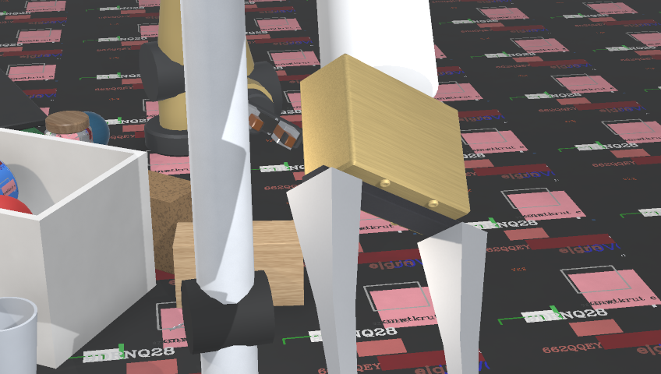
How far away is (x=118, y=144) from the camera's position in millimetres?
1818

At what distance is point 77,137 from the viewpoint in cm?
163.2

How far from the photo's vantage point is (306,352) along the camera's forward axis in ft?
4.11

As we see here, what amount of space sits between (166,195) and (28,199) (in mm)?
168

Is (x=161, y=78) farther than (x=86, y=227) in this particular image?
Yes

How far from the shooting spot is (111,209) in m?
1.28

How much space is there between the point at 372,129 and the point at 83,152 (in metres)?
0.85

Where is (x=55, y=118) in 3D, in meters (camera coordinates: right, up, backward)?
(-0.384, 0.097, -1.647)

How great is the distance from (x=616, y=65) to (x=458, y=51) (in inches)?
11.73

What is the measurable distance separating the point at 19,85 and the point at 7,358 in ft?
3.42

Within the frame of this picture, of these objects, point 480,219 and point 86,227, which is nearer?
point 86,227

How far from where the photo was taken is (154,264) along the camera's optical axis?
1430 millimetres

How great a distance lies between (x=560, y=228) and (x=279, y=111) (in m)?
0.43

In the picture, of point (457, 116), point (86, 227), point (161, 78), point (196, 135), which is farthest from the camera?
point (161, 78)

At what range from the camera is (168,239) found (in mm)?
1402

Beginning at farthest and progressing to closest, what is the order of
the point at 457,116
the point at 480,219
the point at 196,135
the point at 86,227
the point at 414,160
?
the point at 480,219, the point at 86,227, the point at 196,135, the point at 457,116, the point at 414,160

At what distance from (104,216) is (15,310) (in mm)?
146

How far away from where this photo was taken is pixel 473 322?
568 mm

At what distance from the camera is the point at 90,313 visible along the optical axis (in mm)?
1272

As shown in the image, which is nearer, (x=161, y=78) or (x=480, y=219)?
(x=480, y=219)

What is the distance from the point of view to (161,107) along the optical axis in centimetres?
177.4

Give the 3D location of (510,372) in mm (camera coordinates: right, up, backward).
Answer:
(186, -192, -1216)

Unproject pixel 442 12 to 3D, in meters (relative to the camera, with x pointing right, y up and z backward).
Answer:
(0.240, 0.374, -2.527)
